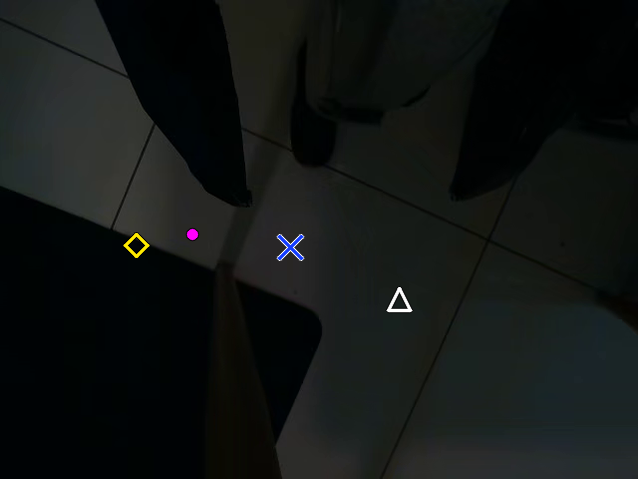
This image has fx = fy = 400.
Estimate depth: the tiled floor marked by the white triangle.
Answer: 67.4cm
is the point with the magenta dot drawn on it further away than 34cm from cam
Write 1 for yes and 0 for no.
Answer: 1
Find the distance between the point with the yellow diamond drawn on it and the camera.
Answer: 62.2cm
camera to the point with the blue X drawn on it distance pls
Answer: 64.4cm
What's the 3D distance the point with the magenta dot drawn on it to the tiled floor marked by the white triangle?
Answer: 35.9cm
